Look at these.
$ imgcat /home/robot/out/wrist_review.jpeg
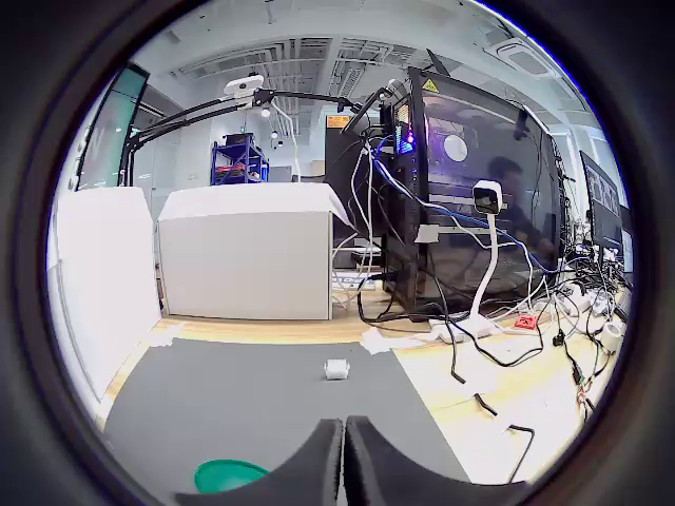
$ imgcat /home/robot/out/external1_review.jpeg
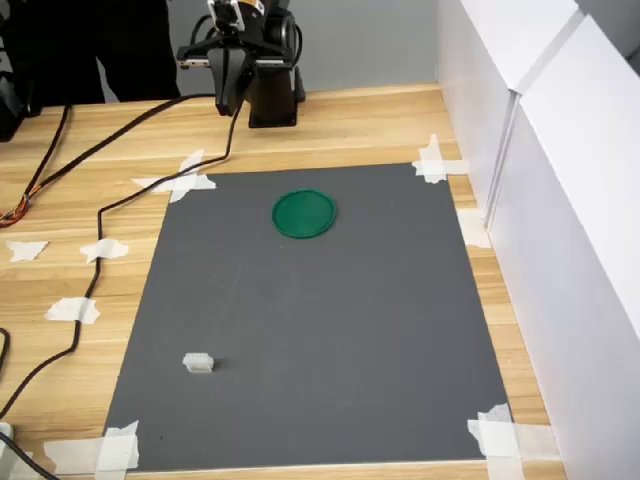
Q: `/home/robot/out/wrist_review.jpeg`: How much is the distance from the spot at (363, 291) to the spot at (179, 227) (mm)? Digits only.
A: 439
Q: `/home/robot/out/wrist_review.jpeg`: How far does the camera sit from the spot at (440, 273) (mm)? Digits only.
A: 515
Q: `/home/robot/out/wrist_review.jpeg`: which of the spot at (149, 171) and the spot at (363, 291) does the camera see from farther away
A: spot at (149, 171)
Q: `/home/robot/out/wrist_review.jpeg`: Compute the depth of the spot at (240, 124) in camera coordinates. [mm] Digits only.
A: 4525
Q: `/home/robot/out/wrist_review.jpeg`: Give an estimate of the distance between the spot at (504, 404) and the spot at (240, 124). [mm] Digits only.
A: 5405
